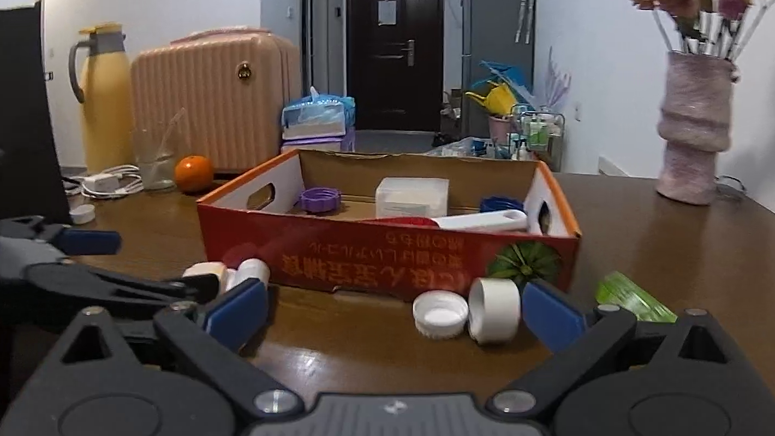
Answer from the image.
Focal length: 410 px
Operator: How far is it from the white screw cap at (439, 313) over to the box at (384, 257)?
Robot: roughly 63 millimeters
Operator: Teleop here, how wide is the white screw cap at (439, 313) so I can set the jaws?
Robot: roughly 40 millimeters
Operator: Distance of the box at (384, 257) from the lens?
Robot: roughly 315 millimeters
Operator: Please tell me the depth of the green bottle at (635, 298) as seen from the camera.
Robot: roughly 264 millimeters
